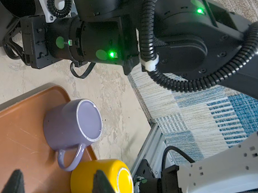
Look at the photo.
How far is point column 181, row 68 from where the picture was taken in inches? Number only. 8.1
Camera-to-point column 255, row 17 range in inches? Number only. 25.3
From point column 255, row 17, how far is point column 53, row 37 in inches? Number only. 23.9
